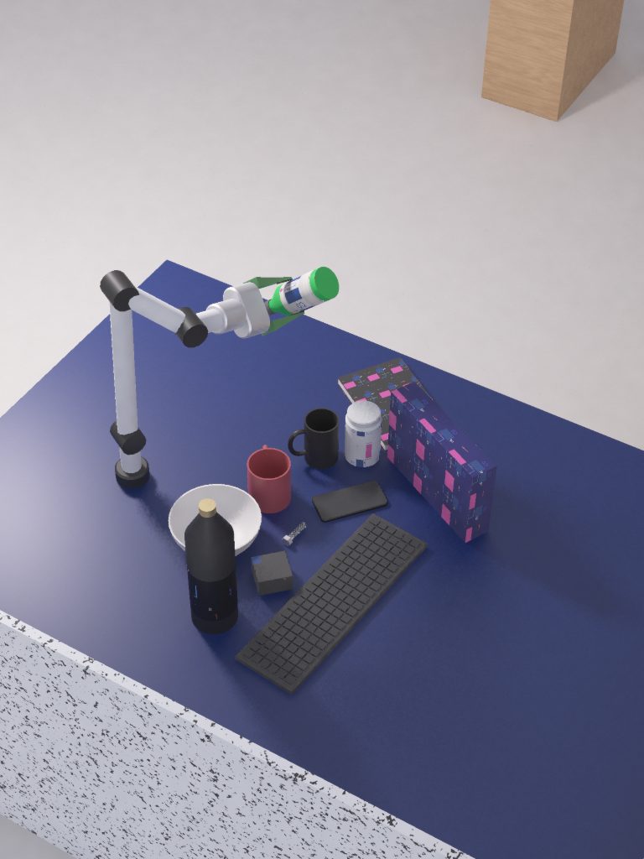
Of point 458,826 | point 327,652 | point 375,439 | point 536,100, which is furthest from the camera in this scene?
point 536,100

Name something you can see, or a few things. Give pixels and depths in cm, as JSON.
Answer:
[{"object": "bottle", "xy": [303, 292], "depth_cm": 297.4}]

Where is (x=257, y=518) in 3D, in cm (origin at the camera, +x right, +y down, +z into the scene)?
(-12.7, 17.2, 298.5)

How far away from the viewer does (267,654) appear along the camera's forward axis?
9.152 feet

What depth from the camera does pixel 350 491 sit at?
121.36 inches

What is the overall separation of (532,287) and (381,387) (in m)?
1.351

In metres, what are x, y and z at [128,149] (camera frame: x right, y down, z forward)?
(-0.626, -0.906, 4.965)

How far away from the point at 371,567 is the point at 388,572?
36 millimetres

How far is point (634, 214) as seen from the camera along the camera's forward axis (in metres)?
4.747

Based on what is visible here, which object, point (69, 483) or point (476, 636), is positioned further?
point (69, 483)

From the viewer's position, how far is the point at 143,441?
3021mm

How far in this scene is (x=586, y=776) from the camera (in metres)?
2.636

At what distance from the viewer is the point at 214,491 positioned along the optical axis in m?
3.029

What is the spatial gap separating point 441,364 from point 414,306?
25.3 centimetres

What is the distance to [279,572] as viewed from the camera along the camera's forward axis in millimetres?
2895

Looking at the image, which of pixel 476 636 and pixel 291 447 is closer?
pixel 476 636

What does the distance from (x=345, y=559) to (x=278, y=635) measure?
0.223m

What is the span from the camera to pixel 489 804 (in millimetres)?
2597
